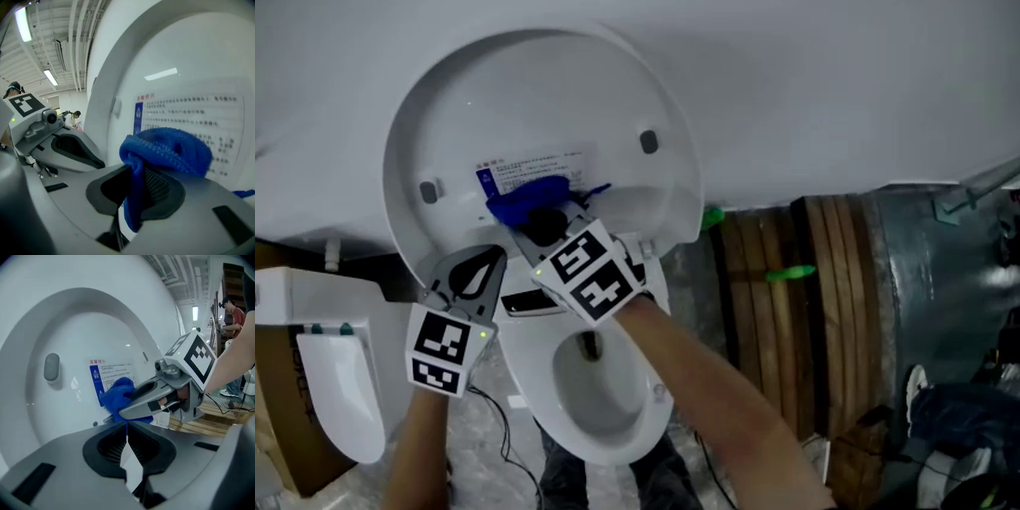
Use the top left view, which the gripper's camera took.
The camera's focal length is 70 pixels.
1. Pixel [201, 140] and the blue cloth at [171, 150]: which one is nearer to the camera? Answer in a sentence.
Between pixel [201, 140] and the blue cloth at [171, 150], the one closer to the camera is pixel [201, 140].
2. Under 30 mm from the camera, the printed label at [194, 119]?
no
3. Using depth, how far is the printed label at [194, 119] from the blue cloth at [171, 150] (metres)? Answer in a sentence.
As the crow flies, the printed label at [194, 119] to the blue cloth at [171, 150] is 0.042 m.
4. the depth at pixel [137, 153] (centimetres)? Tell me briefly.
In camera coordinates, pixel [137, 153] has a depth of 9.2 cm.
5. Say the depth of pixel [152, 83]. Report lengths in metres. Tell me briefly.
The depth of pixel [152, 83] is 0.097 m.
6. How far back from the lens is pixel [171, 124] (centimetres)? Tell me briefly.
The range from the camera to pixel [171, 124] is 7.6 cm.
